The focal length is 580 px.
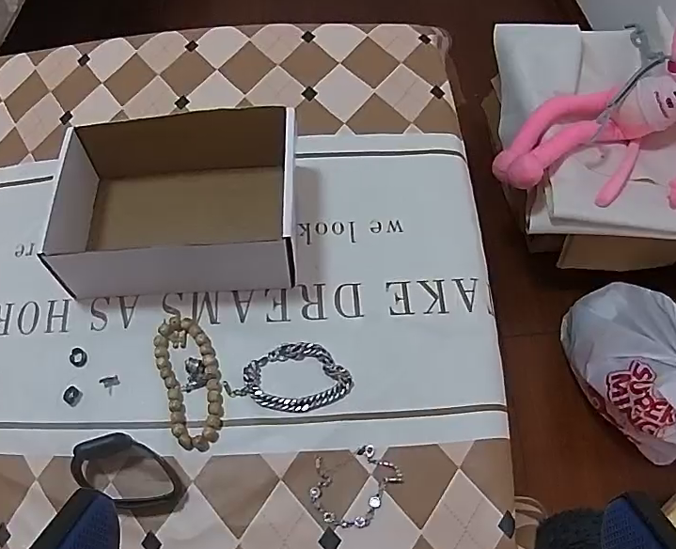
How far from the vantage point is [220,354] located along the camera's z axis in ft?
1.347

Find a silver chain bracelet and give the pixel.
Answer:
(299,382)

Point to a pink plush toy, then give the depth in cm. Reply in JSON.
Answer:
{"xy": [637, 114], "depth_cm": 80.6}

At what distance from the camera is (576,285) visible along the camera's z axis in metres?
0.952

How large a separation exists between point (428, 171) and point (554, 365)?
0.534m

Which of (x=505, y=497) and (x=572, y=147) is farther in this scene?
(x=572, y=147)

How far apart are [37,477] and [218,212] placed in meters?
0.251

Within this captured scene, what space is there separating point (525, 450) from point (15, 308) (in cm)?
72.1

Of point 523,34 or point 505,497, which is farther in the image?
point 523,34

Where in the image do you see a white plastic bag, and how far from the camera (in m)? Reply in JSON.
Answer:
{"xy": [652, 372], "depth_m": 0.695}

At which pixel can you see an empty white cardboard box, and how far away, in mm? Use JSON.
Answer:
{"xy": [177, 203], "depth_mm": 469}

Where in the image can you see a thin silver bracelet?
[357,490]

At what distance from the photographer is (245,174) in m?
0.483

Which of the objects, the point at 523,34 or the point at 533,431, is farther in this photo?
the point at 523,34

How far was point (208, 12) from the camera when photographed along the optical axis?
1275 millimetres

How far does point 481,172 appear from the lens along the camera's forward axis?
3.471 ft

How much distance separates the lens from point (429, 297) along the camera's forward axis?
0.434 m

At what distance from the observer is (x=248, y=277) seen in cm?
41.6

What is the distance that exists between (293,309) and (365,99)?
22.3 centimetres

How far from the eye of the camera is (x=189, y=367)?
15.74 inches

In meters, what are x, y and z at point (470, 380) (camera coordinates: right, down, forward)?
(0.095, 0.075, 0.405)

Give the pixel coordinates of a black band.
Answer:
(125, 473)

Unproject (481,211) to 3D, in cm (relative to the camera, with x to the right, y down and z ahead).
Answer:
(25.7, -11.5, 101.9)
